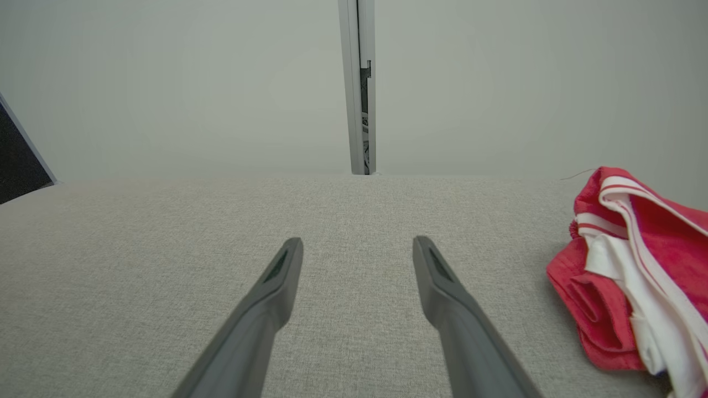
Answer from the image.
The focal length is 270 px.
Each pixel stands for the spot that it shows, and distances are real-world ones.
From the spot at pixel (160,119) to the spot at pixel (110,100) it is 13.8 cm.
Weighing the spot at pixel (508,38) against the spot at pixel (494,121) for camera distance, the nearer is the spot at pixel (508,38).
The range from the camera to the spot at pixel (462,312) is 7.3 cm.
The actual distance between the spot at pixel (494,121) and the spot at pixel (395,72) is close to 25.2 cm.
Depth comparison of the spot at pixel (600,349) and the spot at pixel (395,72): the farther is the spot at pixel (395,72).
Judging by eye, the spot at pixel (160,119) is 70.5 cm from the camera.
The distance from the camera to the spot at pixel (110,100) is 69.0 cm.
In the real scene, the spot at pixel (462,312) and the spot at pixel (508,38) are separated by 66.4 cm, point to point.
